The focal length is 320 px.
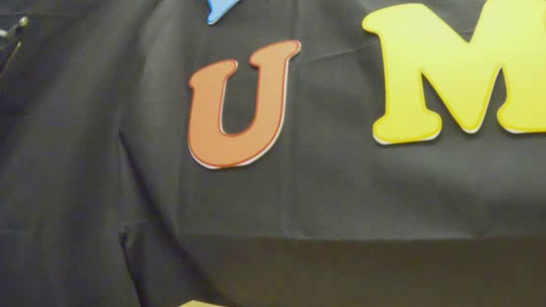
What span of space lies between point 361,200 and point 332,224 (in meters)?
0.067

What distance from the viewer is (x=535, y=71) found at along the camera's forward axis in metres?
0.328

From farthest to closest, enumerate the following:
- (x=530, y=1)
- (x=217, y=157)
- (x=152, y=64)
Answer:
(x=152, y=64)
(x=217, y=157)
(x=530, y=1)

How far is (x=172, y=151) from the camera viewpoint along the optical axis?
0.747m

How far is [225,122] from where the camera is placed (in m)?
0.671

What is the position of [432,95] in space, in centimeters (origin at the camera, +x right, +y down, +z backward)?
(24.4, -11.4, -43.4)

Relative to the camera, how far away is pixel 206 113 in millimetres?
706

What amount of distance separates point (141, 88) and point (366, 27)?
0.656 meters

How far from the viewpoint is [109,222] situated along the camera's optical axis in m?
0.785

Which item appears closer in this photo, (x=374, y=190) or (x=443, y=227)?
(x=443, y=227)

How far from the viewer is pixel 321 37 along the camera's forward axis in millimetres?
574

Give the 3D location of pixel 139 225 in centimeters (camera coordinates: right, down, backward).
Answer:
(-38.9, 20.3, -78.5)

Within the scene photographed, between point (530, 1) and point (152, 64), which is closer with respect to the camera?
point (530, 1)

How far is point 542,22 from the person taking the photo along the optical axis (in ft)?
1.049

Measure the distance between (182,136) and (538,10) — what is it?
81.0cm

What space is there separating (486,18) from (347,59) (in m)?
0.265

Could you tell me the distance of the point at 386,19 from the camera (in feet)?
1.624

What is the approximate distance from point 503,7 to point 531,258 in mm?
490

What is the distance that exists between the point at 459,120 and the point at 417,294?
1.061 ft

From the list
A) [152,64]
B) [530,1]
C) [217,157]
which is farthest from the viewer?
[152,64]

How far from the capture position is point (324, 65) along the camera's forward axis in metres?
0.557

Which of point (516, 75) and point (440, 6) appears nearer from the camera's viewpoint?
point (516, 75)

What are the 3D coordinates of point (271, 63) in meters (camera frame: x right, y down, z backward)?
(-0.015, -0.216, -0.632)
